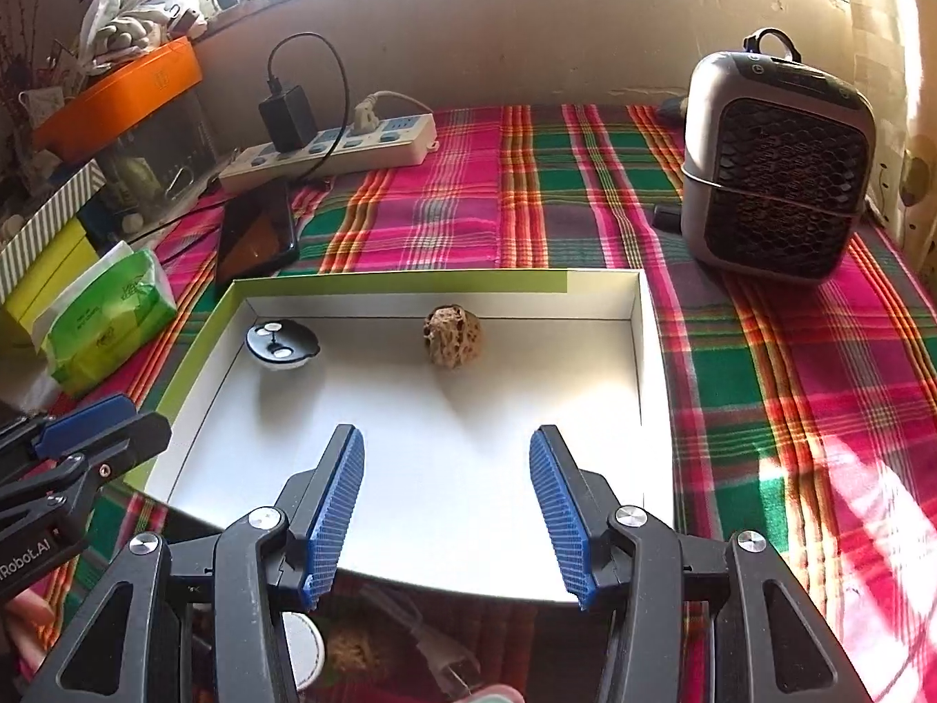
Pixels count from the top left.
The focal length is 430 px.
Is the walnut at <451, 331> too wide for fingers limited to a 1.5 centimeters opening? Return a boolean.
True
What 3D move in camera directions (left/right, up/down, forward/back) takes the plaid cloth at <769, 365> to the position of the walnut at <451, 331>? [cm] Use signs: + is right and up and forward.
(-16.7, 1.8, 2.4)
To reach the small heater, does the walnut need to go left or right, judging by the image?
right
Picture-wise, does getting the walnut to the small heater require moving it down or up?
up
